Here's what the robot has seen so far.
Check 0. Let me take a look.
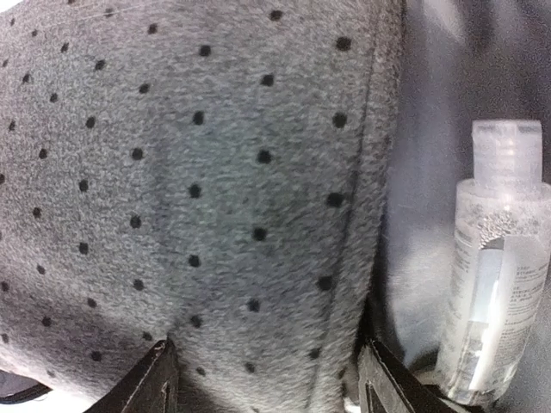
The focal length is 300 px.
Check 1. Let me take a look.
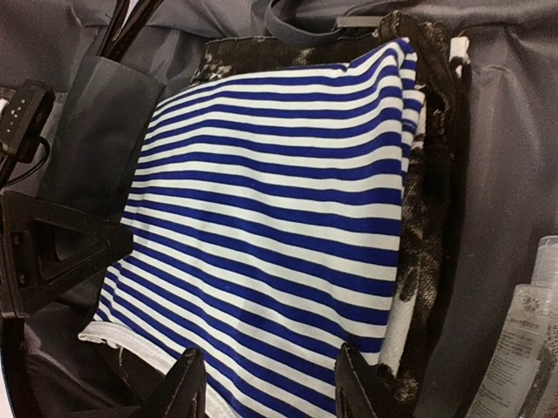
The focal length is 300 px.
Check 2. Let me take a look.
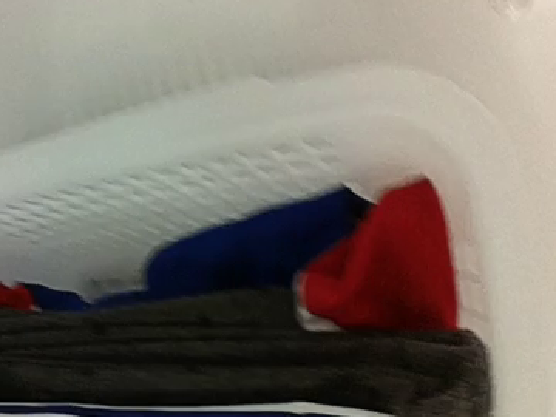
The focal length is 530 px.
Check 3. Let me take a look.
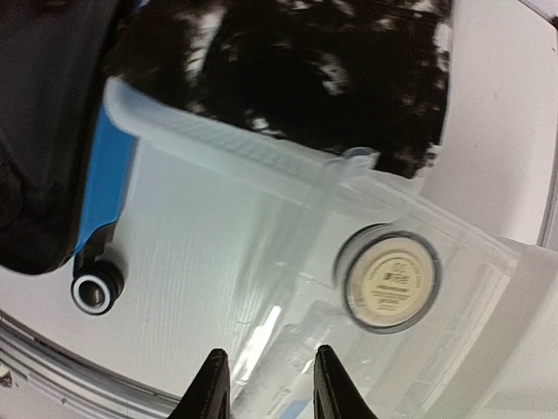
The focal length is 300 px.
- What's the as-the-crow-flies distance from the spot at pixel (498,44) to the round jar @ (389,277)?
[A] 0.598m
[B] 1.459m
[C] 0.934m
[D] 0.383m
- D
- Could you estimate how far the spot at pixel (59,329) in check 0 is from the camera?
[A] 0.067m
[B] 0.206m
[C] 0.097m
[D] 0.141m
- C
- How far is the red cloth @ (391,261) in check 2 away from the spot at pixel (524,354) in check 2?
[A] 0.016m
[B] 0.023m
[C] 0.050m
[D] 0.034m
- C
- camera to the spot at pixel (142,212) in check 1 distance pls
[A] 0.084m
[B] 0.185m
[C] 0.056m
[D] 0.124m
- B
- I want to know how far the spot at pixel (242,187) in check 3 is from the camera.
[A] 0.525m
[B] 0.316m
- B
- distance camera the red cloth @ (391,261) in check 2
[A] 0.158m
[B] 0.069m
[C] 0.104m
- A
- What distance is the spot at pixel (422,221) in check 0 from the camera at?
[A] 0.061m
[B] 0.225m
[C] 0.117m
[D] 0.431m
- C
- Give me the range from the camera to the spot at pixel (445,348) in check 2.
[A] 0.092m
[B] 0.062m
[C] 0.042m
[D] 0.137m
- D
